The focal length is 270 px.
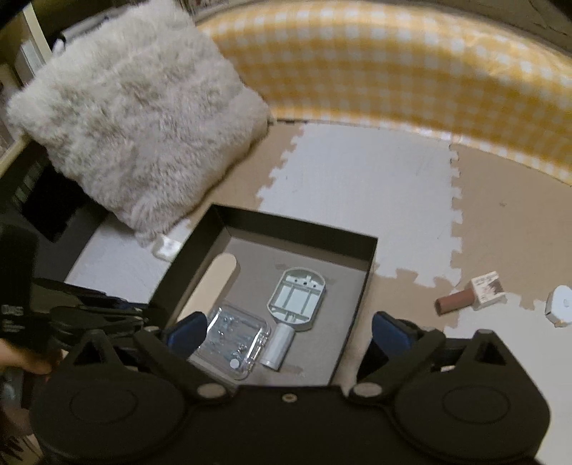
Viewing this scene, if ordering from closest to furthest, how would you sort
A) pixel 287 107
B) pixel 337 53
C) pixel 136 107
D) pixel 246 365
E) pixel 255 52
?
pixel 246 365
pixel 136 107
pixel 337 53
pixel 255 52
pixel 287 107

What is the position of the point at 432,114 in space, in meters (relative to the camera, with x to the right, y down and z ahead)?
(0.244, -0.231, 0.372)

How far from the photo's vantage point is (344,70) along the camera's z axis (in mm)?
362

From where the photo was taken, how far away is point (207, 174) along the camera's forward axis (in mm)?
389

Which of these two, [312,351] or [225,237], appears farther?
[225,237]

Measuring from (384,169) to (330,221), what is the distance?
5.19 inches

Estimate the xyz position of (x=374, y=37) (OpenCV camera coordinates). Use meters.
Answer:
(0.120, -0.305, 0.283)

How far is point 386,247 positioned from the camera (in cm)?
30.7

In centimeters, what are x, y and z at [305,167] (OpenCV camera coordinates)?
(2.1, -12.9, 41.6)

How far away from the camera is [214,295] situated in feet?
0.971

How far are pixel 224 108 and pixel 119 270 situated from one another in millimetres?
314

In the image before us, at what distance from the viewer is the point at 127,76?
257 millimetres

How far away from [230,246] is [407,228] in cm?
23.2

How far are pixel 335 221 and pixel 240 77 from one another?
1.175 feet

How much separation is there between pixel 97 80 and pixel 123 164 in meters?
0.136

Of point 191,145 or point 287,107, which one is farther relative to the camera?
point 287,107

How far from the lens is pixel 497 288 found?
0.225 meters

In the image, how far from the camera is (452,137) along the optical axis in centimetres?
38.9

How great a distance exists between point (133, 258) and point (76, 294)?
202mm

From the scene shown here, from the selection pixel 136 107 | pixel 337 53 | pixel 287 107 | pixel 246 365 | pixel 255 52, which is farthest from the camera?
pixel 287 107

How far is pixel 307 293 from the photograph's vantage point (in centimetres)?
27.6

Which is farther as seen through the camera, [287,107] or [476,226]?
[287,107]

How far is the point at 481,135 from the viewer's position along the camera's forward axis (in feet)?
1.162
